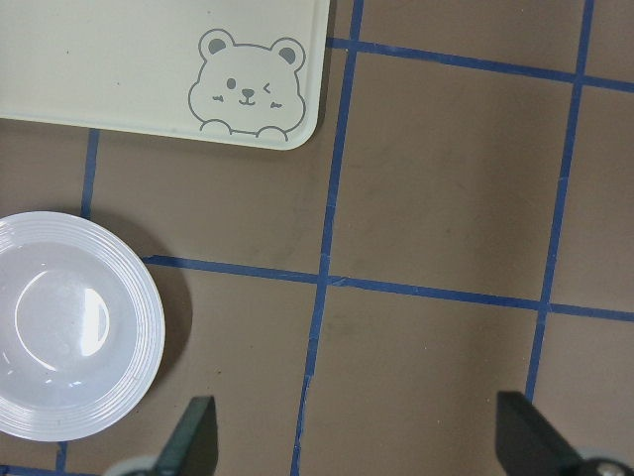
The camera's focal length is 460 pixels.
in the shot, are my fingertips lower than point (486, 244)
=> Yes.
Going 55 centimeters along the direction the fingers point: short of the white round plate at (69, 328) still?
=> No.
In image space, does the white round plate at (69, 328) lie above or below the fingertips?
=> In the picture, the white round plate at (69, 328) is above the fingertips.
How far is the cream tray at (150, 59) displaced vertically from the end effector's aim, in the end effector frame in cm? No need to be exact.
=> Just 21 centimeters up.
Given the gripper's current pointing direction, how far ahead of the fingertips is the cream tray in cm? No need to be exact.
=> 32 centimeters more.
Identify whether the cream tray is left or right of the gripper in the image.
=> Left, I think.
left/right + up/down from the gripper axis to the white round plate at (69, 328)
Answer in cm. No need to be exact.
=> It's 27 centimeters left and 6 centimeters down.
